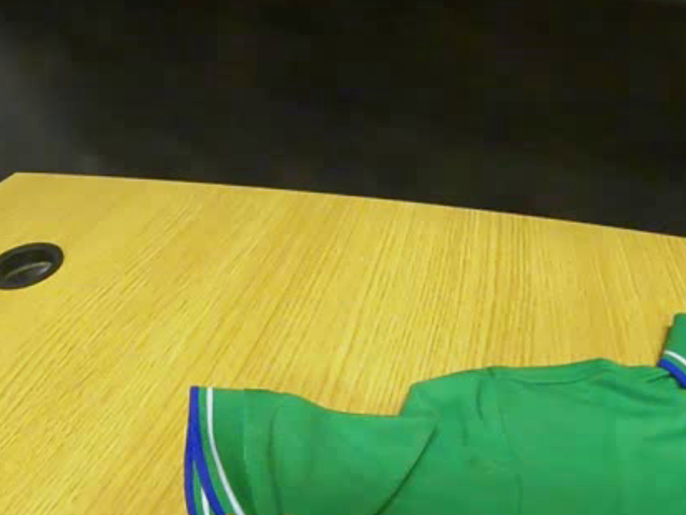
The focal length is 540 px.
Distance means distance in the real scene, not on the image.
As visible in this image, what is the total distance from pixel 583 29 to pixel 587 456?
10.71 inches

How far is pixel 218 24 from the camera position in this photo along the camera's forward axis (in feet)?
1.123

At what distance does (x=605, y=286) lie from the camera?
27.8 centimetres

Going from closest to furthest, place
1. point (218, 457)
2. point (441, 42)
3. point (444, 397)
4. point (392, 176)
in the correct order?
1. point (218, 457)
2. point (444, 397)
3. point (441, 42)
4. point (392, 176)

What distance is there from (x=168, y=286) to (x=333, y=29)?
0.218m

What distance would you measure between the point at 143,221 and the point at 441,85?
233 mm

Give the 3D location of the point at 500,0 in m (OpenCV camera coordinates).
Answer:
(0.103, -0.179, 0.286)

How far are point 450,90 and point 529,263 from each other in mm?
138

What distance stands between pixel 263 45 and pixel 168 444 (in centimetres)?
30.1

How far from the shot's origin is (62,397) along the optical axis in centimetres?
20.0

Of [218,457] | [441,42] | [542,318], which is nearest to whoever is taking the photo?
[218,457]

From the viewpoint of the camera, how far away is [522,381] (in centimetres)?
21.0

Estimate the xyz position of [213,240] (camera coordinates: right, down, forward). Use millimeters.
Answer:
(-82, -13, 331)

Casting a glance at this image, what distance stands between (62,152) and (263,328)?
1.091 ft

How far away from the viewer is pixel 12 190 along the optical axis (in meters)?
0.431

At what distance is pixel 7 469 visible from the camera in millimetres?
161

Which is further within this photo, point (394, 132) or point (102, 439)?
point (394, 132)

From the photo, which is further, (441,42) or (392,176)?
(392,176)

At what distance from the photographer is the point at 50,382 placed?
0.208 metres

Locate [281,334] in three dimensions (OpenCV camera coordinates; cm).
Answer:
(-2.8, 4.1, 24.3)

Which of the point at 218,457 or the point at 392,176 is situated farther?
the point at 392,176

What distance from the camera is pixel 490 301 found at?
26.5 centimetres

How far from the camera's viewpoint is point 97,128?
16.58 inches
